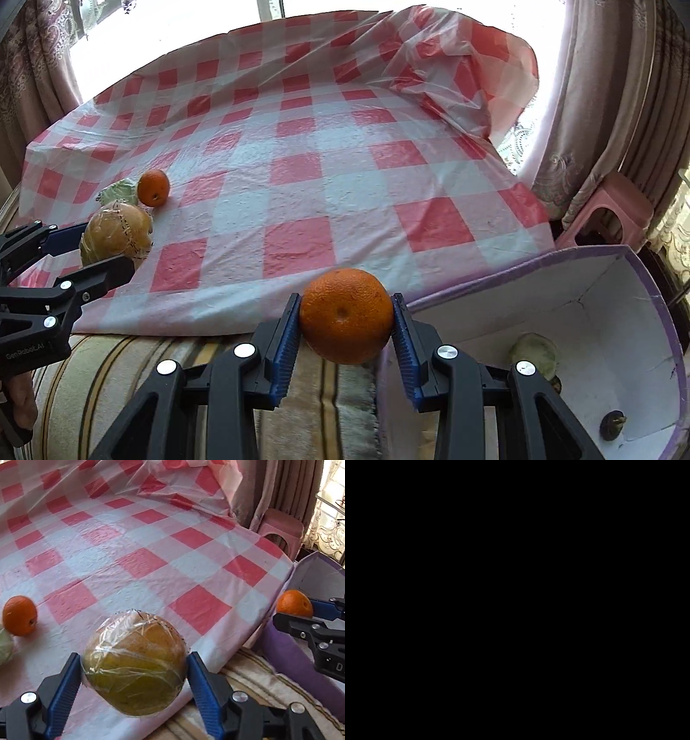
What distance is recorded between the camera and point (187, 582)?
0.897 feet

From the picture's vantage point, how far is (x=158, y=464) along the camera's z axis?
41.0 centimetres

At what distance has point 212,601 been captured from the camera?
25.3cm

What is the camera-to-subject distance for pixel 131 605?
23.8cm

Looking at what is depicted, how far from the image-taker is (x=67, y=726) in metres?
0.14

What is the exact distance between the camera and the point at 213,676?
0.10 m

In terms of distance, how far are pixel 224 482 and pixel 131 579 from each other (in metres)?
0.34

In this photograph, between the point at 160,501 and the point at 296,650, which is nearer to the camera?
the point at 296,650

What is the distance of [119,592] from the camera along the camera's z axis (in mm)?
250

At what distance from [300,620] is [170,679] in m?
0.13

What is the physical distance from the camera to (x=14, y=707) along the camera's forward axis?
5.5 centimetres

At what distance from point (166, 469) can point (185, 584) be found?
1.012ft

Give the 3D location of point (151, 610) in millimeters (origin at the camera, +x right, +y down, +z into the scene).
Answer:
(-24, 12, 235)

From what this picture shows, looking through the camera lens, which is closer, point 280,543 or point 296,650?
point 296,650

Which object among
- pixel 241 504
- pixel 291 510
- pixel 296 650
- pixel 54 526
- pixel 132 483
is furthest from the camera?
pixel 291 510

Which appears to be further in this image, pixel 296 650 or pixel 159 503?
pixel 159 503

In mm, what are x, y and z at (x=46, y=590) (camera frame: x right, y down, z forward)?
(-165, -13, 241)

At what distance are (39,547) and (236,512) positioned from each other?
1.08 metres

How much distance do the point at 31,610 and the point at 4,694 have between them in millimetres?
96

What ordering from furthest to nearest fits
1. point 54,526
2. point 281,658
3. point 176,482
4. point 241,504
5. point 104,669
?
point 241,504 > point 176,482 > point 54,526 > point 281,658 > point 104,669

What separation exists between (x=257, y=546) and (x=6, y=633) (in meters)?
0.41

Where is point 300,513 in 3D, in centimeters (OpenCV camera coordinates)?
(98.9, -63.7, 126.4)

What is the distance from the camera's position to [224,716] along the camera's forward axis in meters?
0.07
